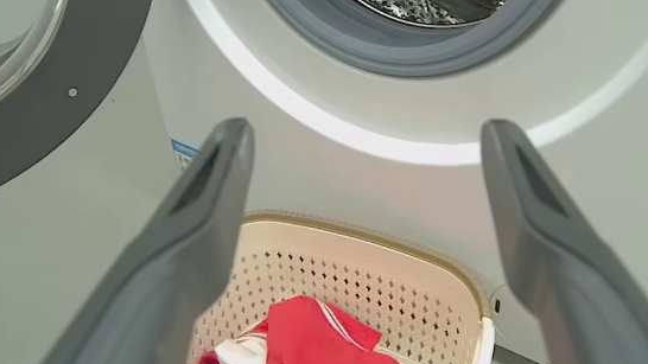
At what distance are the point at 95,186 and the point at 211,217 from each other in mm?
871

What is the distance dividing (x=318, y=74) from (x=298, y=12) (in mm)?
61

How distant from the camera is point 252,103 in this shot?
1.949ft

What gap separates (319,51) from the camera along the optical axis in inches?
20.94

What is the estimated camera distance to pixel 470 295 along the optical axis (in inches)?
20.35

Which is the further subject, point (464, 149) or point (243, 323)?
point (243, 323)

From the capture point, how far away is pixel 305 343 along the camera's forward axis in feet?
1.74

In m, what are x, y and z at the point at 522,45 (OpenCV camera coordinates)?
(0.146, -0.102, 0.421)

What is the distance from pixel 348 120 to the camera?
559mm

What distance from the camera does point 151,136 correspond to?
3.260ft

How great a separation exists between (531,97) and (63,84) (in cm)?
38.6

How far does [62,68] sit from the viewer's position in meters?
0.49

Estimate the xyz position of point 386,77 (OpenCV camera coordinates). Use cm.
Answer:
(5.3, -9.4, 50.6)

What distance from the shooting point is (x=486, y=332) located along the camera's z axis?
0.46 metres

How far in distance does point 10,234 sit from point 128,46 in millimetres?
434

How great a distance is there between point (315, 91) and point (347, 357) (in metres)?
0.25

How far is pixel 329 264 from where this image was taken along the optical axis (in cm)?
61.0

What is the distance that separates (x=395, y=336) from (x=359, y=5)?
0.34 metres

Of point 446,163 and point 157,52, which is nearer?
point 446,163

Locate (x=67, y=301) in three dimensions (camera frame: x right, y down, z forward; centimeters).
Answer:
(-30.8, 14.0, 72.4)
